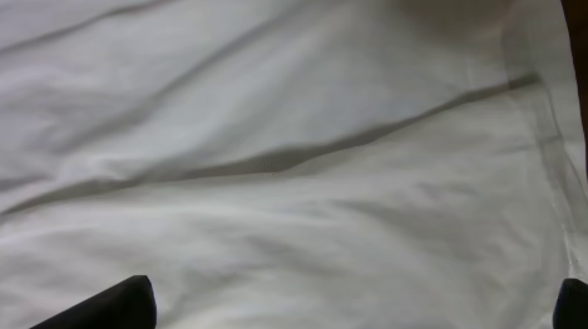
### Follow the gripper's pointing line: does it get within 3 cm of the white fabric at (270, 130)? Reply YES or NO.
NO.

### If the gripper moves 36 cm in the direction it points, is it still short of the white fabric at (270, 130), or not? Reply YES or NO.
NO.

